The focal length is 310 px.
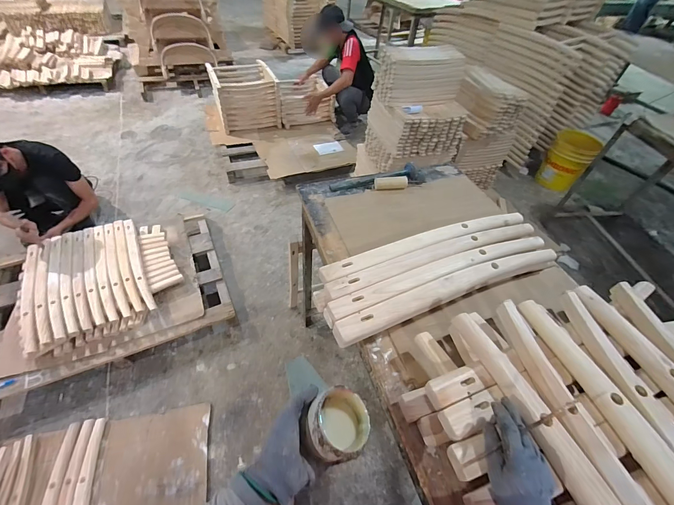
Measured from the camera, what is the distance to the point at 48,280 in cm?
137.0

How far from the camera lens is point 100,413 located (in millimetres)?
1227

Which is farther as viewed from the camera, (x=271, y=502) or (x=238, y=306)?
(x=238, y=306)

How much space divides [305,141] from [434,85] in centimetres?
120.5

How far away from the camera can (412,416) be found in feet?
1.76

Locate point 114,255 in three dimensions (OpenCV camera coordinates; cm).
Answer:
(-108.2, 1.7, 148.4)

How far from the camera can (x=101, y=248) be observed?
1515mm

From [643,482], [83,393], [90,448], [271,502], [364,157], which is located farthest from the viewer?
[364,157]

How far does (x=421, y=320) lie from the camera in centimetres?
69.2

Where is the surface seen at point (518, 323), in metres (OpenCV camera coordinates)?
(0.328, 0.128, 0.550)

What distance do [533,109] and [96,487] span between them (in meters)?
3.24

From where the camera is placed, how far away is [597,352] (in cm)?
54.6

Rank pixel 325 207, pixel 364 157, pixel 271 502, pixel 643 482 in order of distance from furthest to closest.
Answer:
pixel 364 157 > pixel 325 207 > pixel 643 482 > pixel 271 502

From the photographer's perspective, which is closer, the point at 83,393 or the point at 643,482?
the point at 643,482

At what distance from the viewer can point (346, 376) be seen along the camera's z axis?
55.24 inches

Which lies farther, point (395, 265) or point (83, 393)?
point (83, 393)

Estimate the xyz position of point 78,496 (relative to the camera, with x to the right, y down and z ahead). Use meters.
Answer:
(-0.885, 0.835, 1.043)

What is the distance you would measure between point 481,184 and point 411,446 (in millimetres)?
2065

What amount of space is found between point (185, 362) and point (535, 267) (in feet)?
4.67

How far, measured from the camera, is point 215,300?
157.5 centimetres

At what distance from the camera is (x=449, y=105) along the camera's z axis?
5.919 feet

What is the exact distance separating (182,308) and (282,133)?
1.77 m

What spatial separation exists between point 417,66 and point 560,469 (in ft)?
5.46
